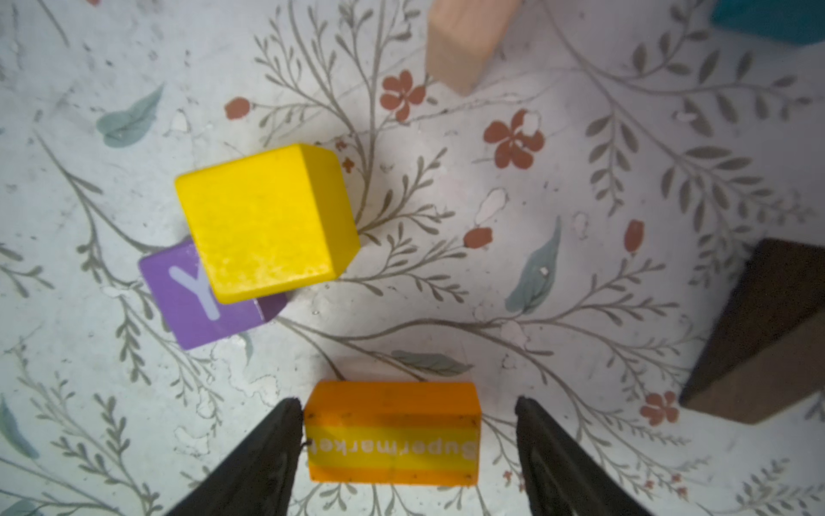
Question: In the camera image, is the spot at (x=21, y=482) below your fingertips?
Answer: yes

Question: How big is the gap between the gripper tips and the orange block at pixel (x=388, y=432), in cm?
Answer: 0.8

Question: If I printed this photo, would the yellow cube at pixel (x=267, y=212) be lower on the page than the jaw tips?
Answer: no

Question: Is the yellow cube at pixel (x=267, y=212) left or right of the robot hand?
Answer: left

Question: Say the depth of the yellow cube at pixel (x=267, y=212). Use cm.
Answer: 6.3

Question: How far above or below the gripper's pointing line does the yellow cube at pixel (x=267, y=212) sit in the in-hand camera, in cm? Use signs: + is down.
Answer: -6.6

